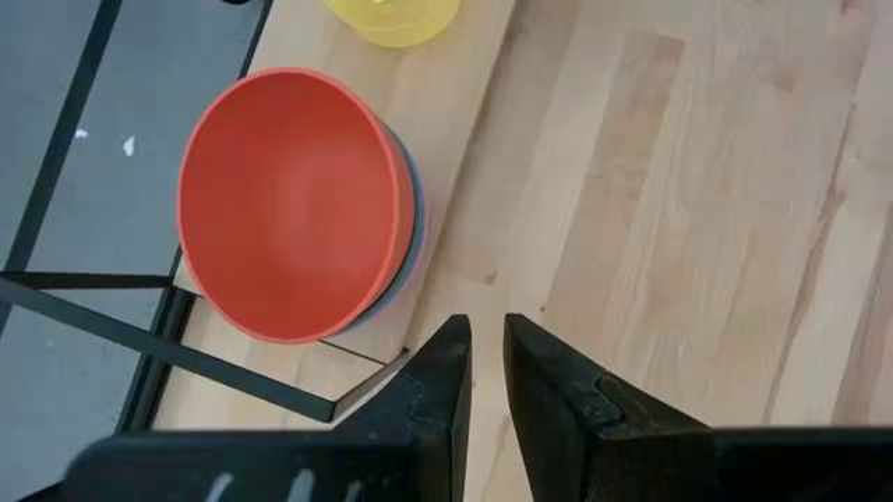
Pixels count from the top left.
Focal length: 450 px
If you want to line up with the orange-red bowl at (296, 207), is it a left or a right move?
Left.
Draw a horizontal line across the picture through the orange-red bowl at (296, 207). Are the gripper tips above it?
No.
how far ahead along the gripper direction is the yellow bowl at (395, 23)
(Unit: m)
0.289 m.
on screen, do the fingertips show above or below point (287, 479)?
Above.
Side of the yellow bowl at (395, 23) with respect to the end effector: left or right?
Left.
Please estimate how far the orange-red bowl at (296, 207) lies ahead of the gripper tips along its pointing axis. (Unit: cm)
21.1 cm.
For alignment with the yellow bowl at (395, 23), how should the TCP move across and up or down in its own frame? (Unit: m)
Left by 0.053 m and up by 0.105 m.
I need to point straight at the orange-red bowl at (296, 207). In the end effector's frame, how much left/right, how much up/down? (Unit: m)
Left by 0.118 m and down by 0.021 m.
